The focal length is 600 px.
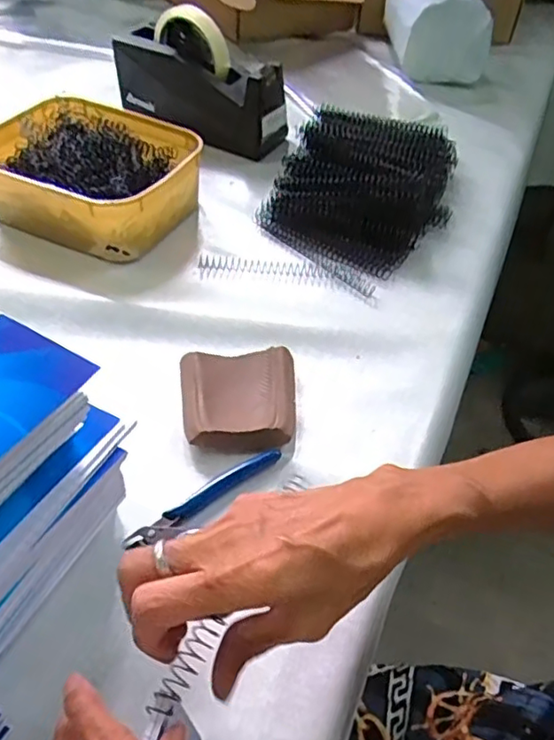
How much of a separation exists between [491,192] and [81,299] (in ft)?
1.584

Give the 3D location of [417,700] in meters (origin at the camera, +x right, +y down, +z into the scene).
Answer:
(0.117, 0.274, 0.470)

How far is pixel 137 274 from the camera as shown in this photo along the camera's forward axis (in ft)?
1.951

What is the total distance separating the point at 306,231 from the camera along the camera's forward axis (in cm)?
62.5

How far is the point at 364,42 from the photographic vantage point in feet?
3.276

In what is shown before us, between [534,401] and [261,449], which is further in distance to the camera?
[534,401]

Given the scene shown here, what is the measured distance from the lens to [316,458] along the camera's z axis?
0.443 m

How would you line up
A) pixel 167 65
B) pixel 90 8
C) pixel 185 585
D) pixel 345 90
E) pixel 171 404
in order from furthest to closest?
1. pixel 90 8
2. pixel 345 90
3. pixel 167 65
4. pixel 171 404
5. pixel 185 585

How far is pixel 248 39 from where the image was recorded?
3.170ft

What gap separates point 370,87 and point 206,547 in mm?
832

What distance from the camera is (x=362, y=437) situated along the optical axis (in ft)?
1.473

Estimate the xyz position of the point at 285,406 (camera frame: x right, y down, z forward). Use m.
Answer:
(0.007, 0.029, 0.453)

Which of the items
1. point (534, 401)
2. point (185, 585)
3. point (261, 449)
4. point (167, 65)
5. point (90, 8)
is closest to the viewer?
point (185, 585)

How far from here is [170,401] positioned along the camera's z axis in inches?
19.40

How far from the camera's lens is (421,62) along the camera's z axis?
89.8cm

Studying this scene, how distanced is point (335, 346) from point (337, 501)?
0.259 meters

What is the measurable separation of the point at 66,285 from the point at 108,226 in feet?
0.213

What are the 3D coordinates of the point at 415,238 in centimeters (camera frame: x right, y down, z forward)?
(14.1, -13.3, 60.6)

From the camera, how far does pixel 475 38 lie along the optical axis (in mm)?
878

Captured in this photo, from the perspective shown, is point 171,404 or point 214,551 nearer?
point 214,551

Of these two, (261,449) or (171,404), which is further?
(171,404)

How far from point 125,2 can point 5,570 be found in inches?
42.54

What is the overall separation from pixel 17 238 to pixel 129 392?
23.1cm
